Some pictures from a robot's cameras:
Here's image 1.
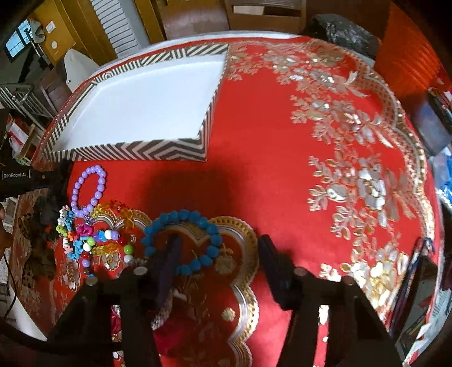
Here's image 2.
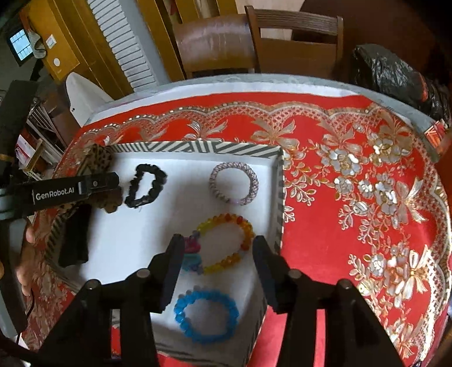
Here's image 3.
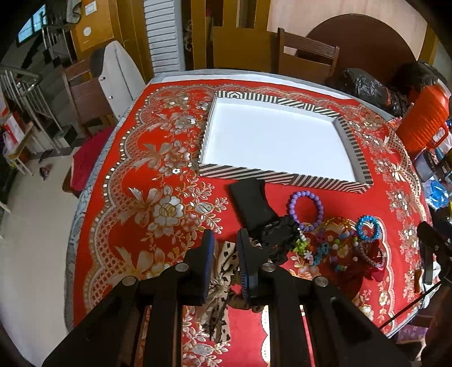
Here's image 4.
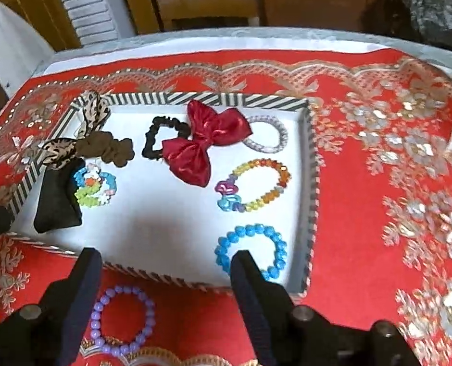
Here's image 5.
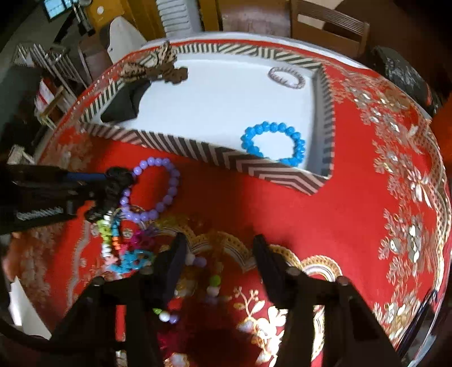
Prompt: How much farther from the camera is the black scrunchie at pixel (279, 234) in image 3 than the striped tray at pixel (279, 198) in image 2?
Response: 1.5 in

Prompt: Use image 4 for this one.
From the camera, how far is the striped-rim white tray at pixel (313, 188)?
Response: approx. 10.8 in

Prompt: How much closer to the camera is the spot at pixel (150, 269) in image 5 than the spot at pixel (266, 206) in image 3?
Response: 6.0 in

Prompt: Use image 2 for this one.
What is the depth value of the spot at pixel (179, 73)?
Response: approx. 32.3 in

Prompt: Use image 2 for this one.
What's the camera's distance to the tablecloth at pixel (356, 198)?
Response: approx. 7.0 in

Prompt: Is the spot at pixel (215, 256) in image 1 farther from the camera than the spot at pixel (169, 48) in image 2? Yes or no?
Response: no

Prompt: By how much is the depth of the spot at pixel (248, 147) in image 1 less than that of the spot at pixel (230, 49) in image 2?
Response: 17.9 in

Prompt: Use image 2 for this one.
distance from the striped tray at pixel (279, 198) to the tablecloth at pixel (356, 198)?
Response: approx. 4.4 in

